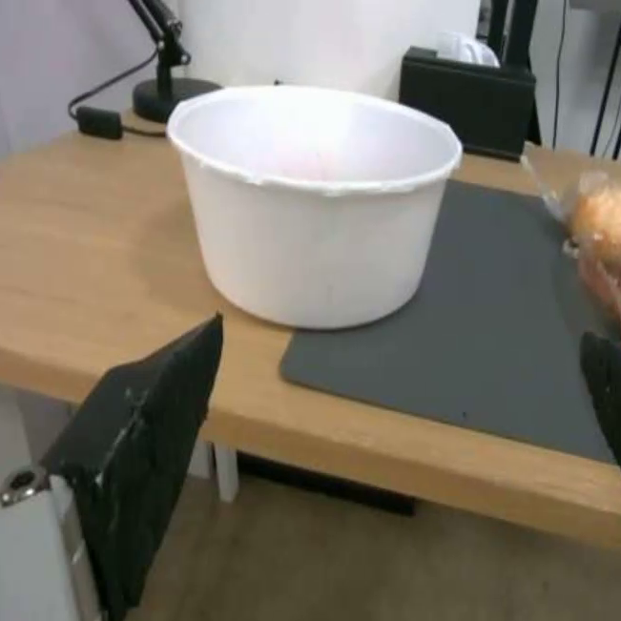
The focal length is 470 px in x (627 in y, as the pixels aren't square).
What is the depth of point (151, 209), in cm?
48.5
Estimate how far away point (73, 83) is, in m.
0.898
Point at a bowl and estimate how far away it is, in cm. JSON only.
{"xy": [317, 204], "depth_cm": 30.0}
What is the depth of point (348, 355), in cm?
33.7
